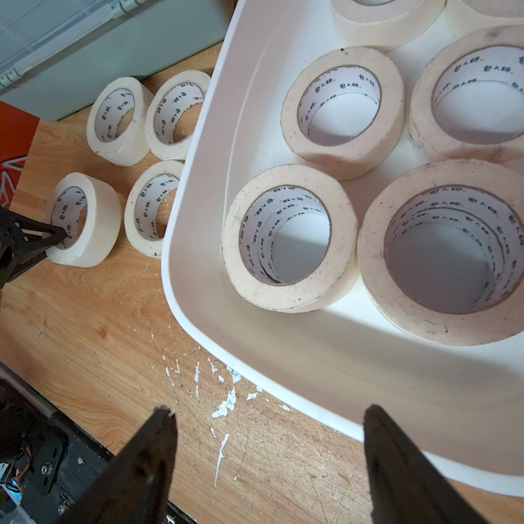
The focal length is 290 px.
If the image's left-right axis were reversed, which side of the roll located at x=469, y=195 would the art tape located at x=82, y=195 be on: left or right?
Right.
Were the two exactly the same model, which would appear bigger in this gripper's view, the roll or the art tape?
The roll.
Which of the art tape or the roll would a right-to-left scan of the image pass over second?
The art tape.
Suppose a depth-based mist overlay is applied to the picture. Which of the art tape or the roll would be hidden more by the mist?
The art tape.
